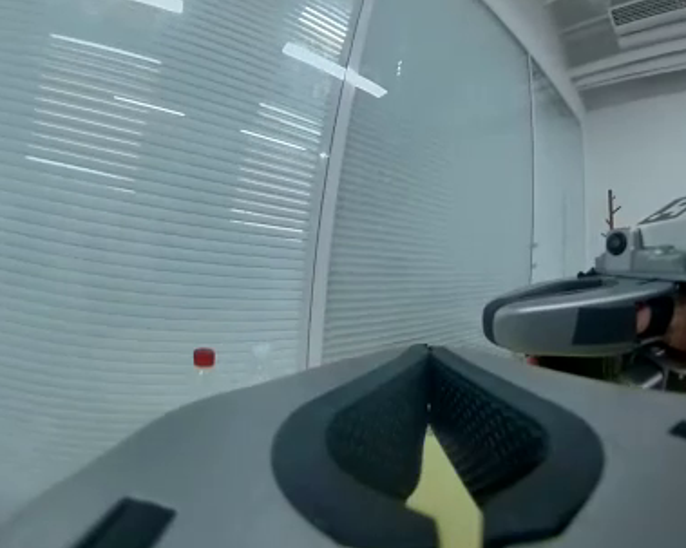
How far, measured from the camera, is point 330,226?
0.670 metres

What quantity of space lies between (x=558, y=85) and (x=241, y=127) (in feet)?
6.906

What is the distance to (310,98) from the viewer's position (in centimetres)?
59.3

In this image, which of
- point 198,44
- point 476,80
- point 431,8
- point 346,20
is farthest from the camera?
point 476,80

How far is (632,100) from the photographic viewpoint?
109.8 cm

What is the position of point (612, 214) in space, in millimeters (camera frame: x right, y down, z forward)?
(2113, -387, 1448)

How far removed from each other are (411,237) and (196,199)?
22.56 inches

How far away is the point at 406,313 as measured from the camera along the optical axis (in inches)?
32.52

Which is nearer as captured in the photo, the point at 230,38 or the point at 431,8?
the point at 230,38

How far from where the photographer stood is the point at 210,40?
1.516 feet

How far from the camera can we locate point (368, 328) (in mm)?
765

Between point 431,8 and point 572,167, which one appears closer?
point 431,8

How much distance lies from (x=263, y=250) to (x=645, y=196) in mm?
2549

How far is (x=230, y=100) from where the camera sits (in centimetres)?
51.5

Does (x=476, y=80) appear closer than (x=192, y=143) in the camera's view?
No

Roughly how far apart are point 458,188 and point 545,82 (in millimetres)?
1322

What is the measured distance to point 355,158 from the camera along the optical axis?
26.85 inches

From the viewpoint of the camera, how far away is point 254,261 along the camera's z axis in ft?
1.968

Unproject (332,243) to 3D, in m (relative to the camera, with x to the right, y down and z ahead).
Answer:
(-0.028, -0.075, 0.687)

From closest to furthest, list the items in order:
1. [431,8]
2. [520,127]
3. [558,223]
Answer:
[431,8] → [520,127] → [558,223]

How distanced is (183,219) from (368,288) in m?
0.464

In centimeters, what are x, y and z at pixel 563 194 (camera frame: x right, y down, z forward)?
(144.9, -48.9, 136.2)

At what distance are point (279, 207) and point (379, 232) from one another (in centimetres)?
28.0
